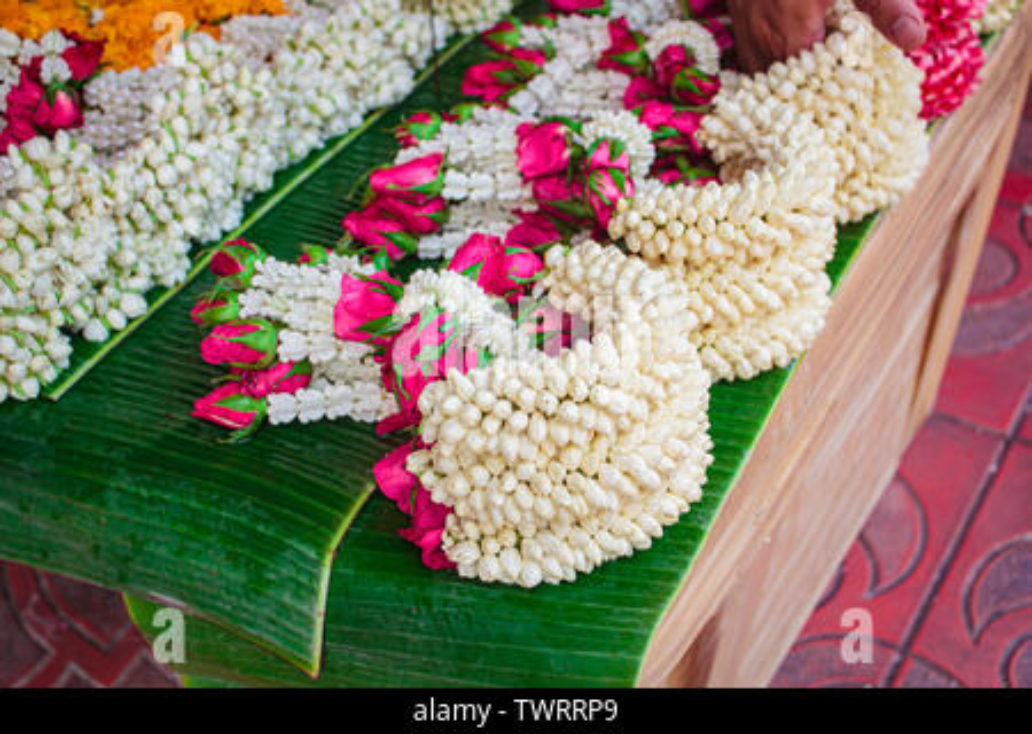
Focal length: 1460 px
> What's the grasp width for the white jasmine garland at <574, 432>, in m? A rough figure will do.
0.12 meters
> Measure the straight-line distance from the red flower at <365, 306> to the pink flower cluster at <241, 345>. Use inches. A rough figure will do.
2 inches
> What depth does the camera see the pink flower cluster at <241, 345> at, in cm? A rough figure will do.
57 centimeters
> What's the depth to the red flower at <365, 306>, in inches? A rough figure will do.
22 inches
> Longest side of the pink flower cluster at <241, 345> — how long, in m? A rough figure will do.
0.08 meters
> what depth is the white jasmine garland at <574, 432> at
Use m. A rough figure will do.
0.50 meters
